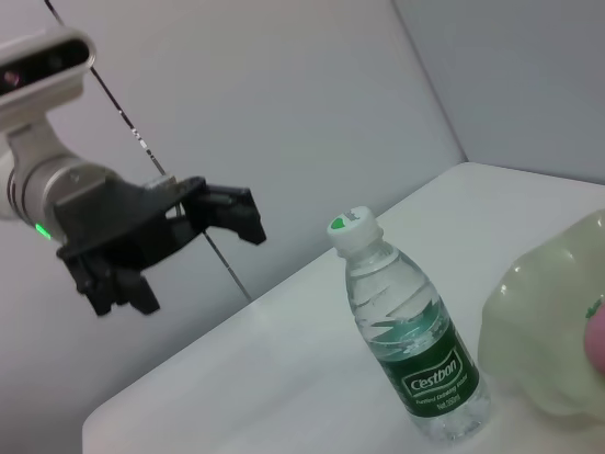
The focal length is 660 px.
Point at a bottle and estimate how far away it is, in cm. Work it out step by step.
Position in the image: (418, 333)
Endpoints: (341, 214), (470, 434)
Size in pixels = sqrt((470 - 341)**2 + (434 - 214)**2) = 255 px
True size ~ 18.2 cm
Distance from the camera = focal length * true size / size in pixels = 660 * 18.2 / 255 = 47.1 cm
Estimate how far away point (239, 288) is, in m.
0.902
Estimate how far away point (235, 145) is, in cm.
82.5
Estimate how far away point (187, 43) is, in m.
0.774
